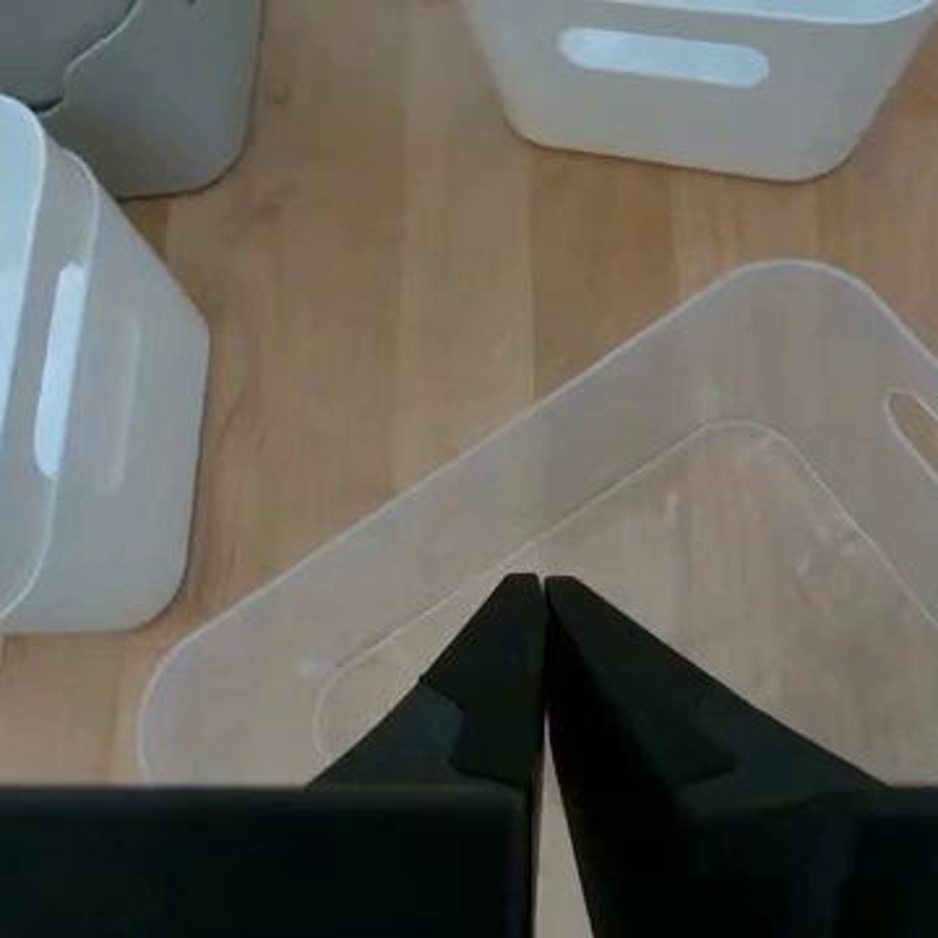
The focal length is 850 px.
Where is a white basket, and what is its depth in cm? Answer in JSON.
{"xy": [728, 87], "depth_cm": 24.0}
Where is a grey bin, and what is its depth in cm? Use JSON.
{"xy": [131, 69], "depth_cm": 26.3}
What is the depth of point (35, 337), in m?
0.205
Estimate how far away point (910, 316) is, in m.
0.263
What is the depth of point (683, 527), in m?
0.261
